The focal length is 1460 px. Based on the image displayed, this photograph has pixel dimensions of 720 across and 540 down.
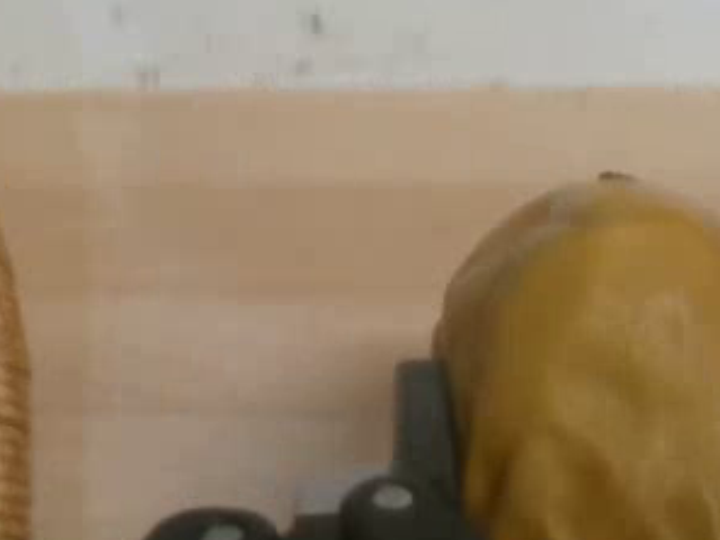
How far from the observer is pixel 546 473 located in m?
0.155

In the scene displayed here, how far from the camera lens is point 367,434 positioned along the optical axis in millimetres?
301

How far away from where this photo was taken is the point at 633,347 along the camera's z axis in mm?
159

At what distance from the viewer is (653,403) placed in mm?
156

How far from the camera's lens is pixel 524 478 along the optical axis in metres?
0.155

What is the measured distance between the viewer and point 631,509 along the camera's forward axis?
5.93 inches

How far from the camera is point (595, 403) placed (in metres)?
0.157
